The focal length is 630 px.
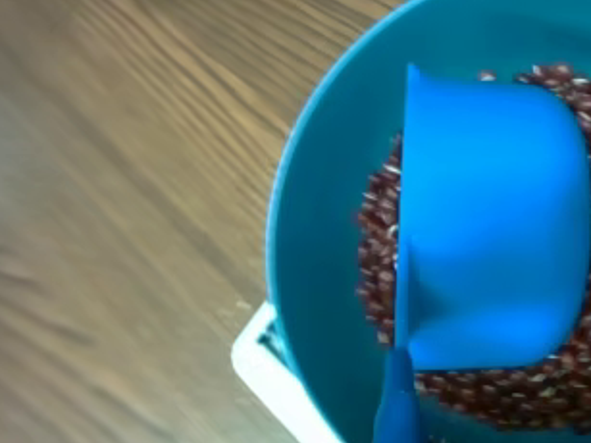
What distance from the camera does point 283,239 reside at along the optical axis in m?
0.208

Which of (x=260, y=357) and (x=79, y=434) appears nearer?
(x=260, y=357)

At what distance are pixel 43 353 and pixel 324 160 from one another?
24.4 centimetres

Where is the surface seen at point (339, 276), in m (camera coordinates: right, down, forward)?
(0.017, 0.020, 0.228)

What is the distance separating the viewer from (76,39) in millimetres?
392

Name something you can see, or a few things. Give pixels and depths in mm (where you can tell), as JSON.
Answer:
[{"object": "scale", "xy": [262, 359], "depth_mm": 302}, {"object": "scoop", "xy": [489, 218]}]

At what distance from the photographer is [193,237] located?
1.129 ft

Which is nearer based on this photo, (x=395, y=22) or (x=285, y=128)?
(x=395, y=22)

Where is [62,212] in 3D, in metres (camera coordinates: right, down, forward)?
(-0.129, -0.004, 0.385)

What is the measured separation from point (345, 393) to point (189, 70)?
0.215 m

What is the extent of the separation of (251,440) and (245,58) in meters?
0.195

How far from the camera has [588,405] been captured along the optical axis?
0.669ft

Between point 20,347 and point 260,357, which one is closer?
point 260,357

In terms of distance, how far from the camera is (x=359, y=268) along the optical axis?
235 millimetres

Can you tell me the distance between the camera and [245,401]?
321mm

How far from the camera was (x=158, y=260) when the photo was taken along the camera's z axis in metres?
0.352

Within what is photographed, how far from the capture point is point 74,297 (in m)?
0.377

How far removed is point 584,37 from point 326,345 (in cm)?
13.4
